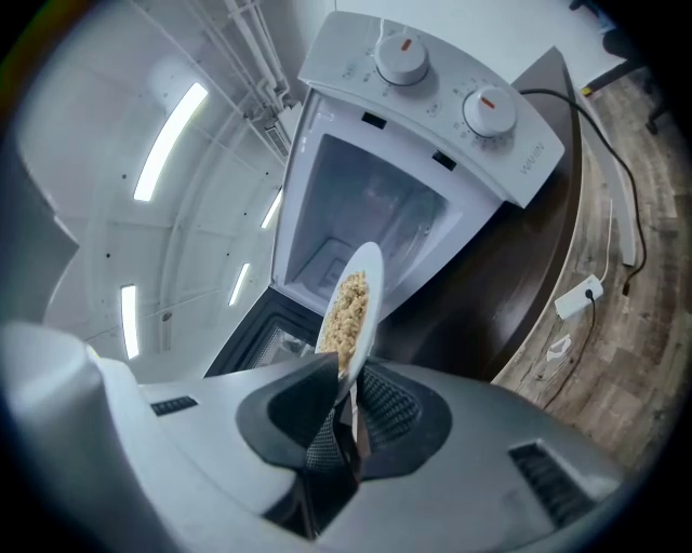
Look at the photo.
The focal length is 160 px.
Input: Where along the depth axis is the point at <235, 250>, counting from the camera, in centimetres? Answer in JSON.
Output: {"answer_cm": 359.2}
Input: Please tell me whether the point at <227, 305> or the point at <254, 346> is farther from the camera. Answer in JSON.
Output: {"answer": "point at <227, 305>"}
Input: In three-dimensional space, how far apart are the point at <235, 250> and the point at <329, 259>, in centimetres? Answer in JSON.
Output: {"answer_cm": 420.4}
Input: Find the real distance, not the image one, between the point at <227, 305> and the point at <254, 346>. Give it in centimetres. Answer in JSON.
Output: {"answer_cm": 551.4}
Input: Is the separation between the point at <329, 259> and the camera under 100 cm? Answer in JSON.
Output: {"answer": true}
